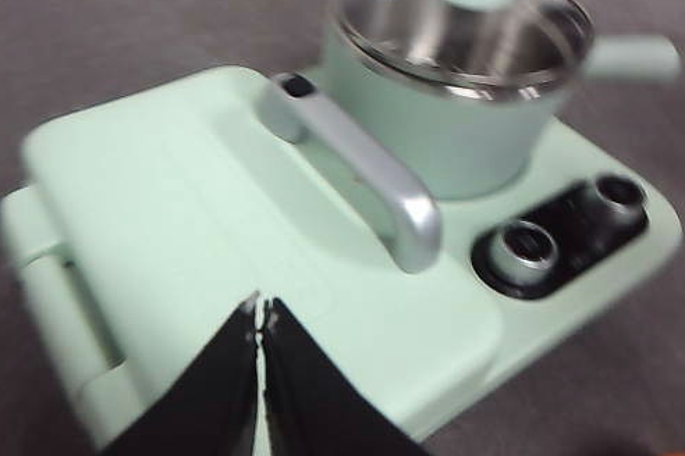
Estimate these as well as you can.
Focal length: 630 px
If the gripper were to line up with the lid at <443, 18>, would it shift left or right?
Right.
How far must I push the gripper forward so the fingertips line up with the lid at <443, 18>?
289 millimetres.
